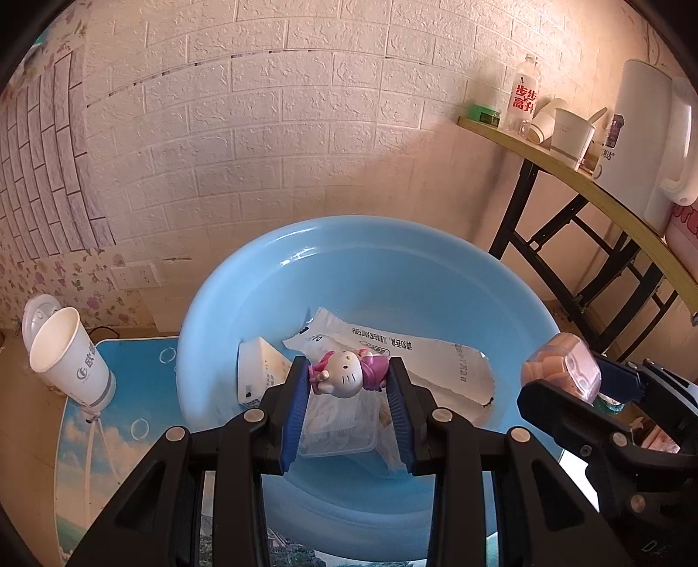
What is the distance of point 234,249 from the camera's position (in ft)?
2.101

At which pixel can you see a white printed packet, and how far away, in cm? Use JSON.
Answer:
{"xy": [418, 353], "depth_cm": 13.4}

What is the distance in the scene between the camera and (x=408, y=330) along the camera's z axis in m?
0.263

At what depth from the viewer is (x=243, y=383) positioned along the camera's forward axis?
0.500 feet

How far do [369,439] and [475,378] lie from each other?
0.248 feet

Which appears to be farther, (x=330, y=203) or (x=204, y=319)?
(x=330, y=203)

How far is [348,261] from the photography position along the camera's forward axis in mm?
251

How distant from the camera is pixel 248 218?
58.9 centimetres

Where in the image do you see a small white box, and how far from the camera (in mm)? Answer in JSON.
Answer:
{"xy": [258, 366], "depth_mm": 157}

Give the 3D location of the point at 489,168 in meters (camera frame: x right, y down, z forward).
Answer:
(0.375, -0.338, 0.583)

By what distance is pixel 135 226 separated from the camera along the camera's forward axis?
1.699 ft

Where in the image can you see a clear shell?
[562, 366]

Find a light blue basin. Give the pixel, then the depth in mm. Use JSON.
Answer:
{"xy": [436, 279], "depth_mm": 248}

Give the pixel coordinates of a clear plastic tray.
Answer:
(336, 423)

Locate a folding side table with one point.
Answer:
(611,204)

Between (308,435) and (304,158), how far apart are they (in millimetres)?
535

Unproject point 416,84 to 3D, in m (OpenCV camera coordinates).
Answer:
(0.143, -0.446, 0.423)

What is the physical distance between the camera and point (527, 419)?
8.6cm

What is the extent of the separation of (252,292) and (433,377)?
0.142 m

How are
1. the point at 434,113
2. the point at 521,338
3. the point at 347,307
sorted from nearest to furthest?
the point at 521,338, the point at 347,307, the point at 434,113

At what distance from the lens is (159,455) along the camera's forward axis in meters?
0.052

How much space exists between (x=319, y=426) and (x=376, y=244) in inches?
6.68

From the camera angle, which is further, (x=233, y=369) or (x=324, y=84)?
(x=324, y=84)
